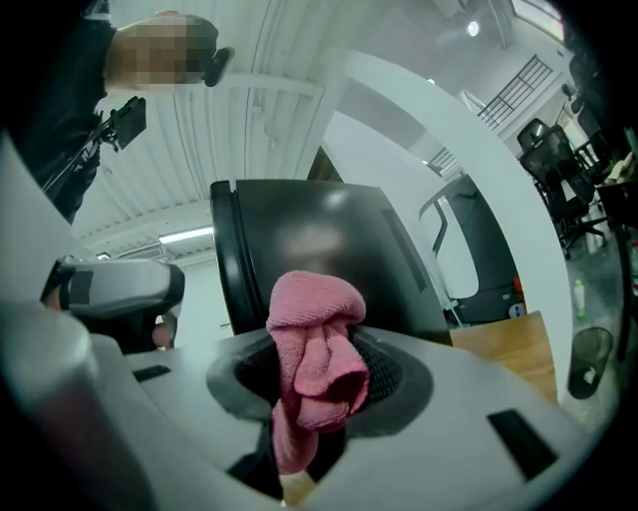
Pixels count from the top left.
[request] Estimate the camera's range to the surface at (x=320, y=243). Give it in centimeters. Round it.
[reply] Somewhere near 21 centimeters.
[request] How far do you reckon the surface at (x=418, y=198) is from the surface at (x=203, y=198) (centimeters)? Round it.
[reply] I'd say 323 centimeters.
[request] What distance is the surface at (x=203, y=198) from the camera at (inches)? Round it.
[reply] About 77 inches.
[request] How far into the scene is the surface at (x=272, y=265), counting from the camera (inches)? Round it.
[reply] Around 6 inches.
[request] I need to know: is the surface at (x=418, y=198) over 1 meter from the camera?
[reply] Yes
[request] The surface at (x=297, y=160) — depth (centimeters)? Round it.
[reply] Maybe 181 centimeters.
